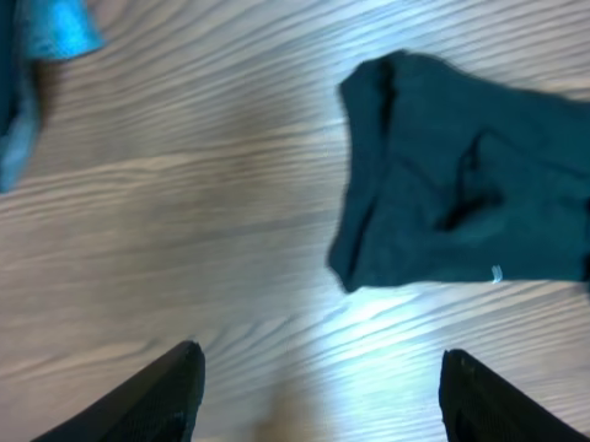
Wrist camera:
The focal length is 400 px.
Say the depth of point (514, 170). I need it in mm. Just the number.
305
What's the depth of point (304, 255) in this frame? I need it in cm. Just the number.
34.7
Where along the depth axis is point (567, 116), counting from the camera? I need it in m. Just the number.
0.296
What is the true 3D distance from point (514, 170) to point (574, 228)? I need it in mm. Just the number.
82
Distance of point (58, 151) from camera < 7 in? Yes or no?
no
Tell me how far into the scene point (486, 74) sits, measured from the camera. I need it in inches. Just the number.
11.7
